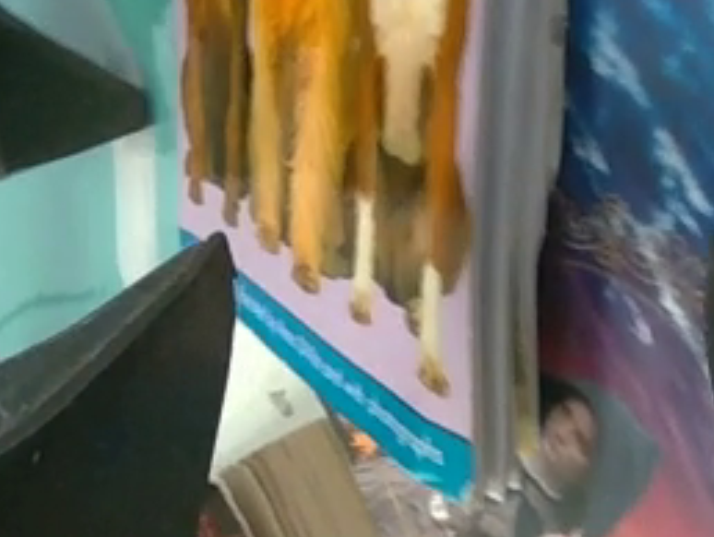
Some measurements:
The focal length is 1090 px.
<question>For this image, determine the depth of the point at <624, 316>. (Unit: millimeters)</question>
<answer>~166 millimeters</answer>
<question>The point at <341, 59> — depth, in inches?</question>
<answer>~7.7 inches</answer>
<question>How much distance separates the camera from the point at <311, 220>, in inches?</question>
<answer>~8.4 inches</answer>
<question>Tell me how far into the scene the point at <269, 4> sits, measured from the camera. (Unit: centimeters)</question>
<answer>~22.5 centimeters</answer>
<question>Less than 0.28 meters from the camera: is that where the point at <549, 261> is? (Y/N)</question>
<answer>Y</answer>
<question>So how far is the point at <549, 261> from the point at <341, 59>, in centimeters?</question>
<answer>~5.3 centimeters</answer>
